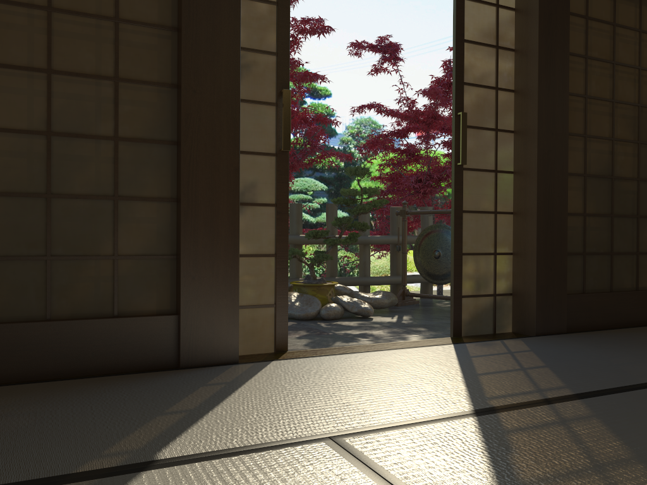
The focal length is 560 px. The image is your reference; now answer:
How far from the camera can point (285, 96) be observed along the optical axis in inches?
108

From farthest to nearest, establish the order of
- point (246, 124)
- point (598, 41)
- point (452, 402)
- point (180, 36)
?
1. point (598, 41)
2. point (246, 124)
3. point (180, 36)
4. point (452, 402)

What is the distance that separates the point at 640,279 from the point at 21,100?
12.5 feet

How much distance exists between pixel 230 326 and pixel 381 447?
45.5 inches

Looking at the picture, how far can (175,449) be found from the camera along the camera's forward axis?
1.47 metres

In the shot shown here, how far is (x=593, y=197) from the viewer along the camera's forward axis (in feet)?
11.8

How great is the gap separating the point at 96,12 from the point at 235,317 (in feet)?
4.64

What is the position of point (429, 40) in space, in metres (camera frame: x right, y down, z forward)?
(1.88, -3.57, 9.90)

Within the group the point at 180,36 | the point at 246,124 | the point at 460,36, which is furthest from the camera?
the point at 460,36

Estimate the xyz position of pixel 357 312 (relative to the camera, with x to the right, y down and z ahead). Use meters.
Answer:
(0.28, 0.58, 4.62)

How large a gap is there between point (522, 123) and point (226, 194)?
192cm

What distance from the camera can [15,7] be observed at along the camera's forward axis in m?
2.20

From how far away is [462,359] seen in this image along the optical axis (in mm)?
2594

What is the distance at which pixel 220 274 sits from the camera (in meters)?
2.46

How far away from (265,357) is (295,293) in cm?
212

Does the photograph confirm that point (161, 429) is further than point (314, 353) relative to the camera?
No

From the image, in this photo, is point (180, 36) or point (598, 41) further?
point (598, 41)

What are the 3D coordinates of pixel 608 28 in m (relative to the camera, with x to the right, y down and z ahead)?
(1.86, -1.39, 3.64)

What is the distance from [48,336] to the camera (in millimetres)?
2217

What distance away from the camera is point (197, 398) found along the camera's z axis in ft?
6.35

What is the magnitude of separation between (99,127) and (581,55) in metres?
2.91

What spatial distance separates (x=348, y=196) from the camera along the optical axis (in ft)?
16.3

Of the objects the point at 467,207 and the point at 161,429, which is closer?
the point at 161,429
